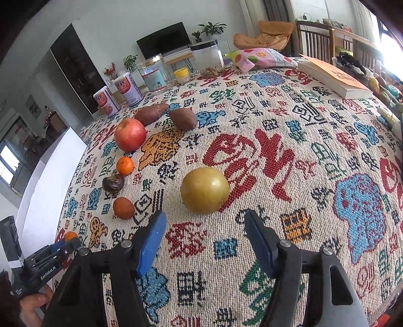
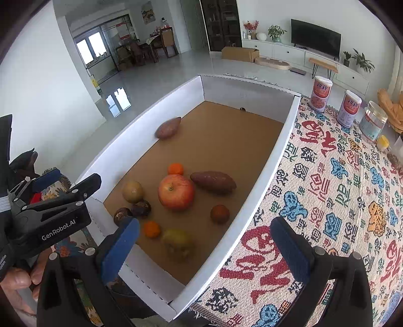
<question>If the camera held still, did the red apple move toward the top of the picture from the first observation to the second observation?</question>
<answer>No</answer>
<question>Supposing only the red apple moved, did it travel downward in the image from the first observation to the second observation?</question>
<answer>Yes</answer>
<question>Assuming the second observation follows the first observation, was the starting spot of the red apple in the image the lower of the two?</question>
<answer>No</answer>
